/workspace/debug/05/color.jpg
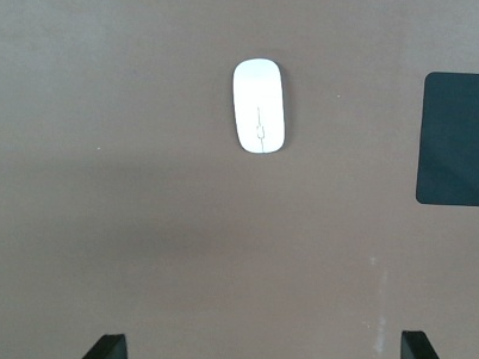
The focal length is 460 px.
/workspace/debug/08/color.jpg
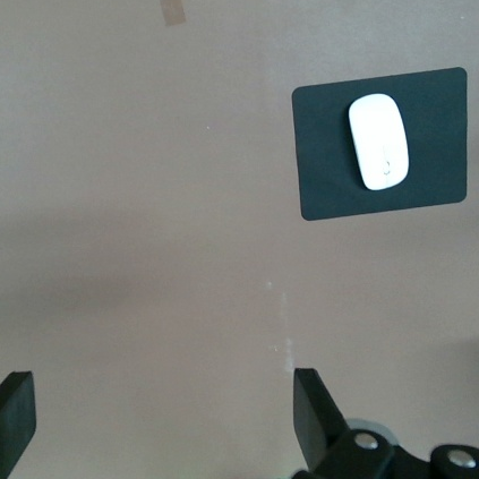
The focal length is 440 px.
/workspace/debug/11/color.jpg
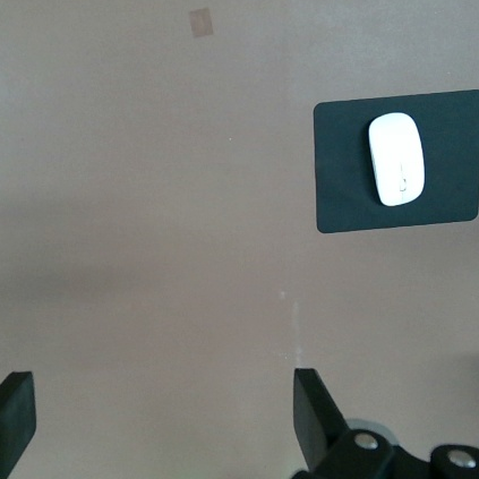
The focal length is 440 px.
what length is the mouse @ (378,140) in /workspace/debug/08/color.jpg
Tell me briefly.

Around 0.112 meters long.

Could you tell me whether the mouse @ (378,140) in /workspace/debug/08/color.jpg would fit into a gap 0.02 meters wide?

no

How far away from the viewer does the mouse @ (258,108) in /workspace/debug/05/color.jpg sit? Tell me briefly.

Depth: 0.557 meters.

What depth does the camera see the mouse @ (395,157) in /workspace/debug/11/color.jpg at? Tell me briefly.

It's 0.518 meters away.

